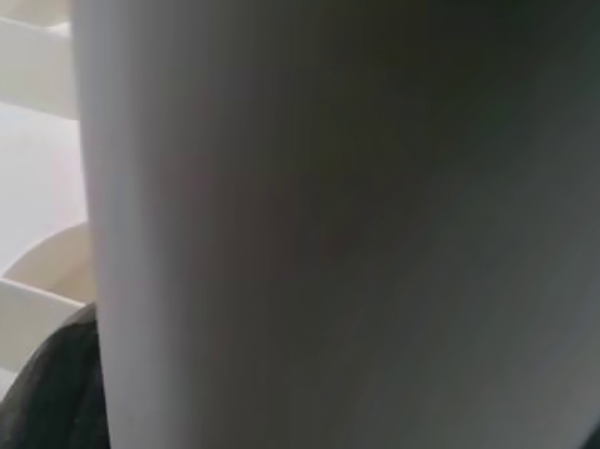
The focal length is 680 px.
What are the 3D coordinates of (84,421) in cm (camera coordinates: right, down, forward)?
(-2.0, 1.8, 5.9)

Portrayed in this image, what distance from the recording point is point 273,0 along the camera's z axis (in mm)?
45

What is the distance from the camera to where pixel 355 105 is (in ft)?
0.16

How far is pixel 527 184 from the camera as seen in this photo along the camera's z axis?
0.05m

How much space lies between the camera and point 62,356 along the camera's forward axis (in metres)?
0.07

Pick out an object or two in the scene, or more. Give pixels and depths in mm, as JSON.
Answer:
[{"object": "white leg", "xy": [348, 237], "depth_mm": 53}]

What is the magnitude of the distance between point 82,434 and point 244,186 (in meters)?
0.03

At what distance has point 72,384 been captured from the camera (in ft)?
0.20

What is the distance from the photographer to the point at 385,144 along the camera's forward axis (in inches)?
1.92

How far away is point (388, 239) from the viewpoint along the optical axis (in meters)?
0.05

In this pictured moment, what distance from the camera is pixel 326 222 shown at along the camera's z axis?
5.2 centimetres

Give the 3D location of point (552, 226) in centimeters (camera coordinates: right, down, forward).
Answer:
(1.9, 0.0, 5.3)

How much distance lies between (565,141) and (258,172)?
22mm
